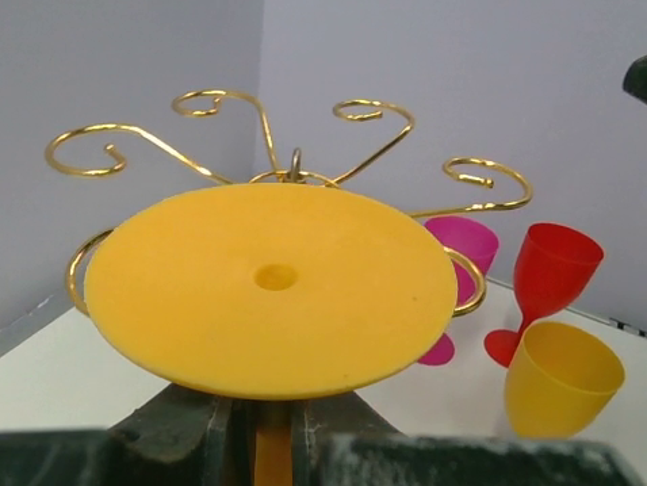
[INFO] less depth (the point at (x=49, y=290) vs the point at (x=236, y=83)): the point at (x=49, y=290)
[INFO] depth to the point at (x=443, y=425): 0.570 m
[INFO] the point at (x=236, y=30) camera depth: 0.810 m
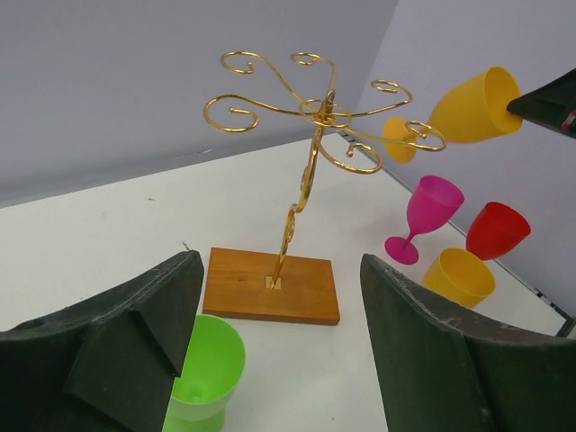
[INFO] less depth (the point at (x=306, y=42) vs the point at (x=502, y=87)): the point at (x=502, y=87)
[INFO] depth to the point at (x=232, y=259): 0.582 m
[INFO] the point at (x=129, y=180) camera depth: 0.685 m
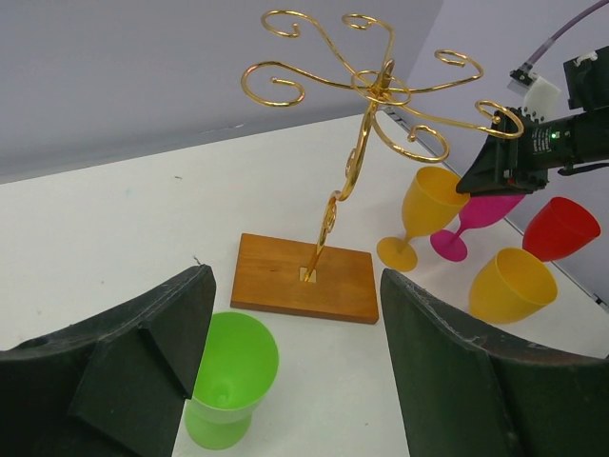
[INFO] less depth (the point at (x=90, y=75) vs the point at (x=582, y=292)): the point at (x=90, y=75)
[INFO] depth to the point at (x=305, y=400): 0.459 m
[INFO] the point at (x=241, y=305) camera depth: 0.505 m
